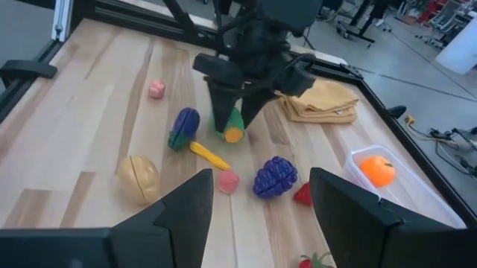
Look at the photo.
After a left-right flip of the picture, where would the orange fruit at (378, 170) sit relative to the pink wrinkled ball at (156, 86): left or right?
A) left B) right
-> A)
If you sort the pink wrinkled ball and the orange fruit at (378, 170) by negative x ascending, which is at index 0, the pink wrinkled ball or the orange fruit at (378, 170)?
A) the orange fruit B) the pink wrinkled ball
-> A)
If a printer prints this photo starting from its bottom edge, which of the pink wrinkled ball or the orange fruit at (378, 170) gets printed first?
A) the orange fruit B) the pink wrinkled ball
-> A)
